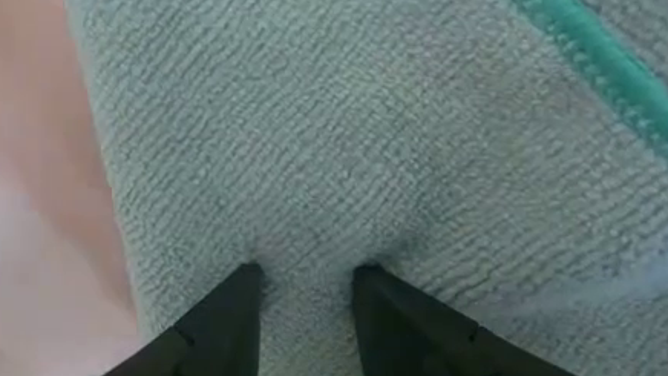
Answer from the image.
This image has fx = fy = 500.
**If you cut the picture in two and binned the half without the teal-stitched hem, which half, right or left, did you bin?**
left

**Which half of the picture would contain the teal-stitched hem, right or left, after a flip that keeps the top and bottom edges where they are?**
left

